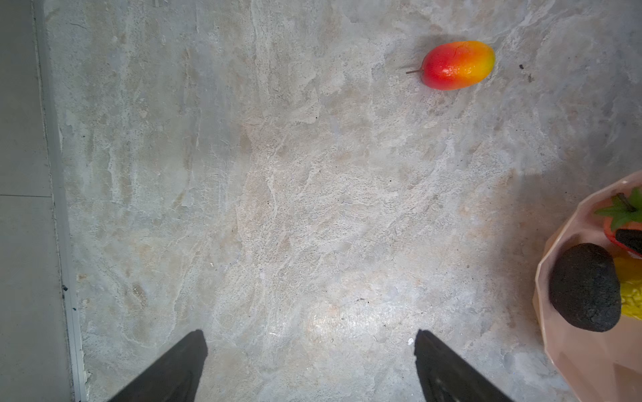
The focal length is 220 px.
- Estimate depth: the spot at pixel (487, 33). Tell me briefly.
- The estimated depth of the spot at pixel (487, 33) from the camera is 0.280 meters.
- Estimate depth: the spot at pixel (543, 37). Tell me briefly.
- The estimated depth of the spot at pixel (543, 37) from the camera is 0.284 meters.
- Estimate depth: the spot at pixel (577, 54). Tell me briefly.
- The estimated depth of the spot at pixel (577, 54) from the camera is 0.287 meters.
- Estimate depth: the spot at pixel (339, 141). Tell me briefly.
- The estimated depth of the spot at pixel (339, 141) from the camera is 0.275 meters.
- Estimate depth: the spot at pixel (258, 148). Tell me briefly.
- The estimated depth of the spot at pixel (258, 148) from the camera is 0.270 meters.
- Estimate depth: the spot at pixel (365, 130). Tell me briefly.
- The estimated depth of the spot at pixel (365, 130) from the camera is 0.276 meters.
